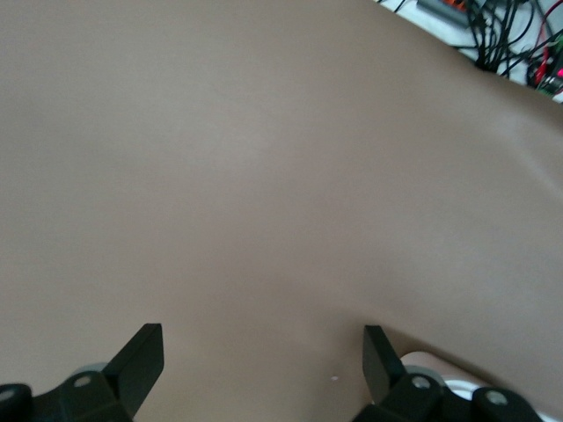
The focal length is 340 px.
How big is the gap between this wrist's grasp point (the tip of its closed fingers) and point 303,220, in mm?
428

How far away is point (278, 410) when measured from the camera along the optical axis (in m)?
0.609

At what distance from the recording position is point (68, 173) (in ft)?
1.961

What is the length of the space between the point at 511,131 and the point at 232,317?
571mm

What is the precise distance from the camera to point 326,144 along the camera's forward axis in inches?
22.74

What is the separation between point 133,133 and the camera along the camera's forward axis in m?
0.589

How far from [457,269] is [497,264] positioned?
0.222 feet

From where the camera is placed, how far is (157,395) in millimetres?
617

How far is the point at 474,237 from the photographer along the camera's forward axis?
0.577 m

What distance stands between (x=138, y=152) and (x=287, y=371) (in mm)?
466

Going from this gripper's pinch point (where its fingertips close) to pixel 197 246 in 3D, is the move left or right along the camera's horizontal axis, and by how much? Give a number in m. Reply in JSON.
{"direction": "left", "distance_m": 0.142}

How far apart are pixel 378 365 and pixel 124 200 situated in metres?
0.574

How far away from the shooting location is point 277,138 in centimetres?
58.0

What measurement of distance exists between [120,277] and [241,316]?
22.6 centimetres

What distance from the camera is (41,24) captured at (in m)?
0.583

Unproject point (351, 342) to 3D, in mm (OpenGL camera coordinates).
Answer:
(118, -224, -596)

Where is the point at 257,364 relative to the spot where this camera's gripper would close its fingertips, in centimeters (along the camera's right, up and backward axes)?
(-3.8, -20.5, -44.1)

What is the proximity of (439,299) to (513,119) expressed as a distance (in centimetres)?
32.7

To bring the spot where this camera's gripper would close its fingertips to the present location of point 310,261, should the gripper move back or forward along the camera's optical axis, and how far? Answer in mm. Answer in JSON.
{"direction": "forward", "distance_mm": 427}

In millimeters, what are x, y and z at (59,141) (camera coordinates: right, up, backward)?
(-396, 130, -595)

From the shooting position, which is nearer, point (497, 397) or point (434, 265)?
point (497, 397)

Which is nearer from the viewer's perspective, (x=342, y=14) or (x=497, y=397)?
(x=497, y=397)

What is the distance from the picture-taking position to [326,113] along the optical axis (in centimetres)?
57.4

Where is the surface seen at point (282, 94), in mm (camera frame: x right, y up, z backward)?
(-2, 203, -575)
